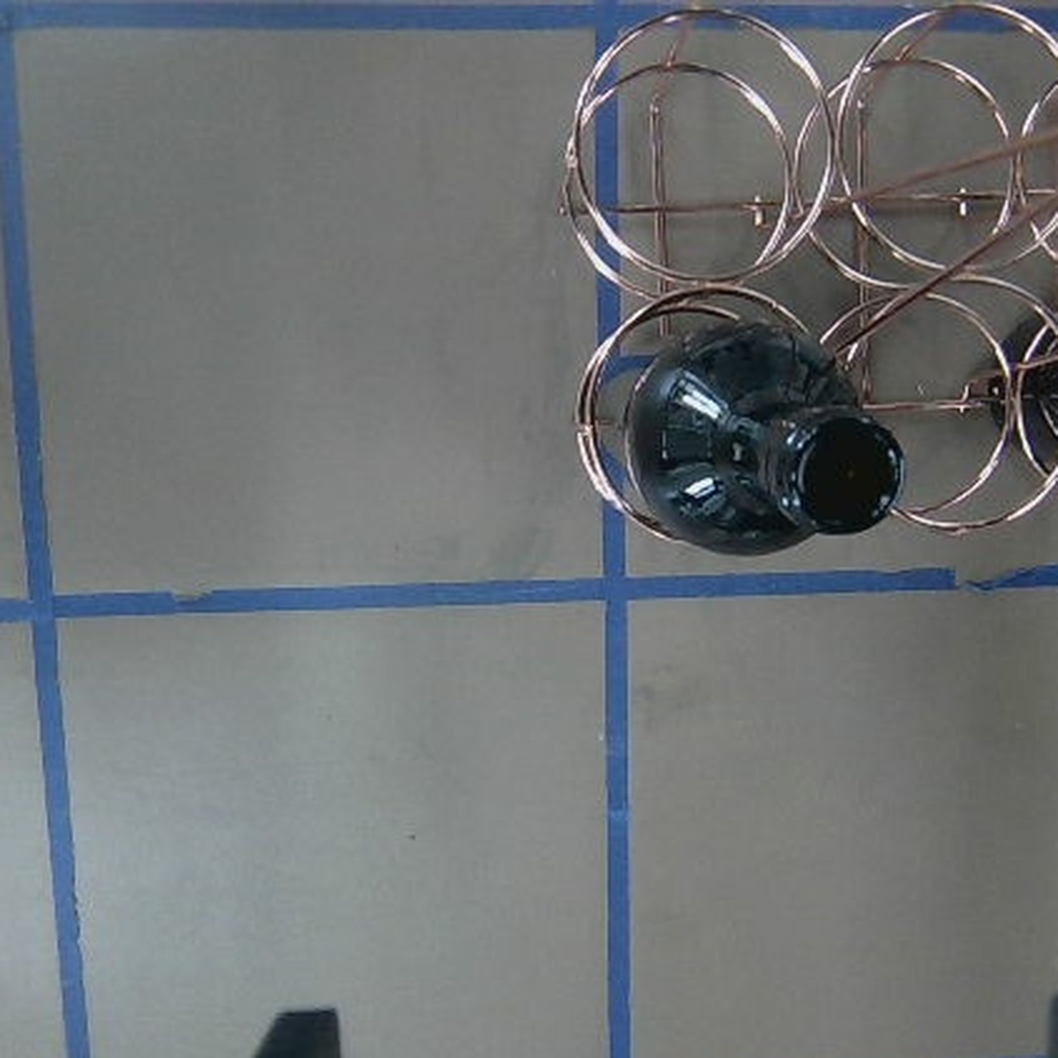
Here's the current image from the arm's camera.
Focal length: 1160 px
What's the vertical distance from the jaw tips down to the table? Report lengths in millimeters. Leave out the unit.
353
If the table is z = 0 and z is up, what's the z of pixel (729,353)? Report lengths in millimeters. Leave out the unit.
163
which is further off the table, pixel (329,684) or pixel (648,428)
pixel (648,428)
